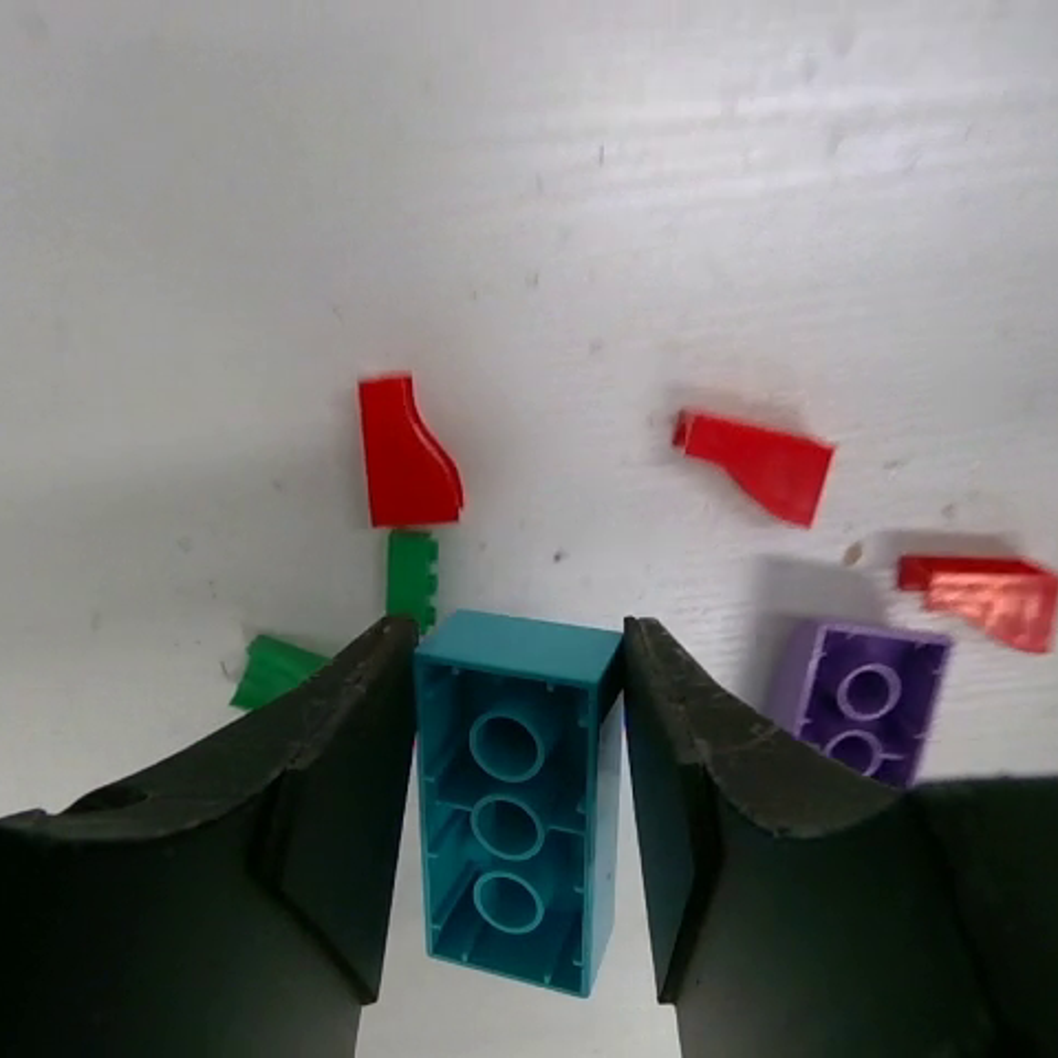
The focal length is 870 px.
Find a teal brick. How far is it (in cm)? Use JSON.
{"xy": [514, 794], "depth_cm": 13.6}
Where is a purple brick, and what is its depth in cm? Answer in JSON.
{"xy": [858, 702], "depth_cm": 19.4}
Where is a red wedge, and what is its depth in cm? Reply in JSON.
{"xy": [406, 452], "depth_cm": 18.3}
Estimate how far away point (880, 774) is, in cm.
19.9
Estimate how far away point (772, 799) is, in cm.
7.2
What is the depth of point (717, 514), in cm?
20.2
